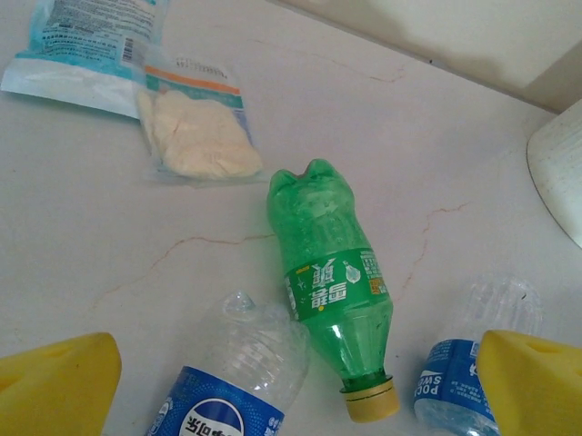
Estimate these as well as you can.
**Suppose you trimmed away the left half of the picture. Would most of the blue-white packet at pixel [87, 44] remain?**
no

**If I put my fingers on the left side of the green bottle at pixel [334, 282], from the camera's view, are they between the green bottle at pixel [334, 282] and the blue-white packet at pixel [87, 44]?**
yes

